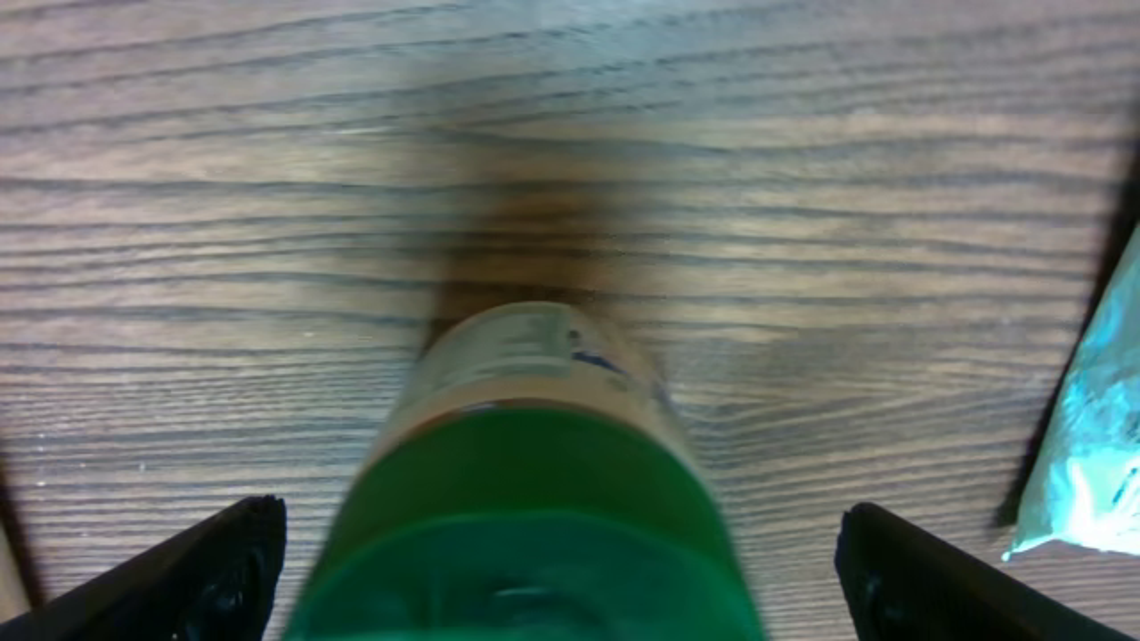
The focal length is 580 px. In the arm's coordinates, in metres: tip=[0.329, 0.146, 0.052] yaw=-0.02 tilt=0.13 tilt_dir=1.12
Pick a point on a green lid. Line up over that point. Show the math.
Green lid: at (533, 552)
Going straight down, the gripper lands at: (553, 383)
Error right in the picture ≈ -0.005 m
Error up in the picture ≈ 0.017 m (as if seen from straight overhead; perspective puts the point's pixel below the landing spot)
Picture right, in the arm's axes = (cos(yaw), sin(yaw)) = (cos(-0.02), sin(-0.02)) = (1.000, -0.020)
Picture up, in the arm's axes = (-sin(yaw), cos(yaw)) = (0.020, 1.000)
Move = error right × picture right + error up × picture up = -0.005 × (1.000, -0.020) + 0.017 × (0.020, 1.000) = (-0.005, 0.017) m
Goal = tip + move = (0.329, 0.146) + (-0.005, 0.017) = (0.324, 0.163) m
Length of the move = √((-0.005)² + 0.017²) = 0.018 m
Lined up before moving (within 0.02 m)? 0.018 < 0.02, so yes
